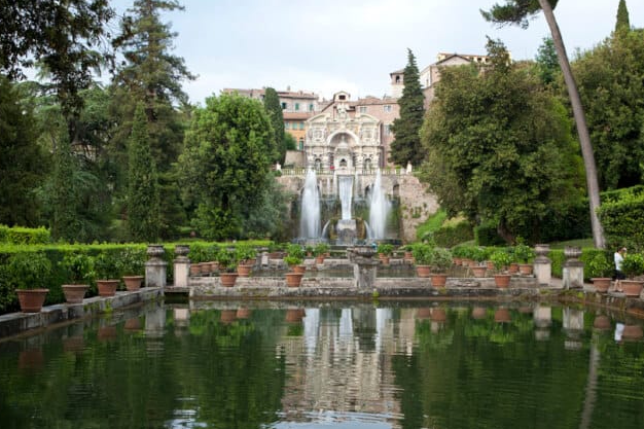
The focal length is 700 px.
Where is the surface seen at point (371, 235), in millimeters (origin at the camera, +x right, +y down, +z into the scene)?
(4225, 1745, 58802)

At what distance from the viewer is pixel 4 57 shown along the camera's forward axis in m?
8.97

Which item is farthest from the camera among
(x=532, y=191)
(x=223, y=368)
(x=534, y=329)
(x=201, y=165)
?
(x=201, y=165)

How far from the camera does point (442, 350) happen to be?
9650 millimetres

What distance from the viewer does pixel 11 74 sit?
30.4 ft

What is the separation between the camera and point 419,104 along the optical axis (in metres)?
66.5

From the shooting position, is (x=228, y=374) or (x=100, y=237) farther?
(x=100, y=237)

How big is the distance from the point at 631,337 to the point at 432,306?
6196mm

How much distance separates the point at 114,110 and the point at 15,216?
1809 cm

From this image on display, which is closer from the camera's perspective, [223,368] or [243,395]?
[243,395]

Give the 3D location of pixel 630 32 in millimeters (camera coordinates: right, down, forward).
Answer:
(14627, -8641, 32952)

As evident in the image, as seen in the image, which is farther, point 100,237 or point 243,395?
point 100,237

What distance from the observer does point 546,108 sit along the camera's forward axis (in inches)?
1195

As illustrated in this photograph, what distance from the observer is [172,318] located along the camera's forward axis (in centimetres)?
1401

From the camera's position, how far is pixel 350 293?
18179 mm

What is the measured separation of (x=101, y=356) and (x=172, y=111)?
120 ft

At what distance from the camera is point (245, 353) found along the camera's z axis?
30.7ft

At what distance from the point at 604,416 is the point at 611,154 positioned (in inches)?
1088

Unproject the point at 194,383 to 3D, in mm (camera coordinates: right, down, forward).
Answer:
(-1334, 1774, 7313)

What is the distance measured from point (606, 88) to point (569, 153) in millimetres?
3445

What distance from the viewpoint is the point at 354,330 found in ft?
39.2

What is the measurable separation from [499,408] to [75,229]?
30.2 meters

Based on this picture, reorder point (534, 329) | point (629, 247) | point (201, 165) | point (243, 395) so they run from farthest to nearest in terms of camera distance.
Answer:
1. point (201, 165)
2. point (629, 247)
3. point (534, 329)
4. point (243, 395)
